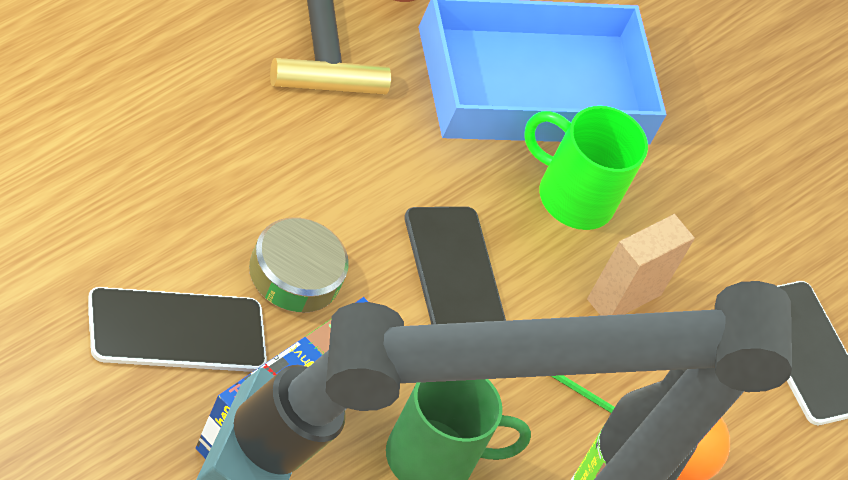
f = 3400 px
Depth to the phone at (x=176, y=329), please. Roughly 297 cm from the viewpoint.
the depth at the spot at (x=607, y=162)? About 320 cm from the camera.
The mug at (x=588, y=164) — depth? It's 311 cm away.
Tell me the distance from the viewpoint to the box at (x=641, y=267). Approximately 305 cm.
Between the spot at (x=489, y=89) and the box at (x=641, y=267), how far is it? I get 29 cm.
